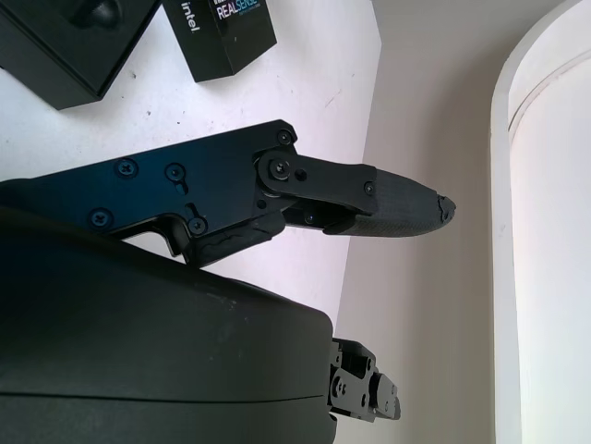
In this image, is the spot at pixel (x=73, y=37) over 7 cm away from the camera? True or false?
True.
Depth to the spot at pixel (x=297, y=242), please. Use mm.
499 mm.
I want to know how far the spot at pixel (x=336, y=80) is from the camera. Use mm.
641 mm.
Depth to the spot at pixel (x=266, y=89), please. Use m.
0.412 m.
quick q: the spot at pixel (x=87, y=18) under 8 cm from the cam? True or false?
False.
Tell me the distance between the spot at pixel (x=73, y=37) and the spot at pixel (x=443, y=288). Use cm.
61.8 cm.
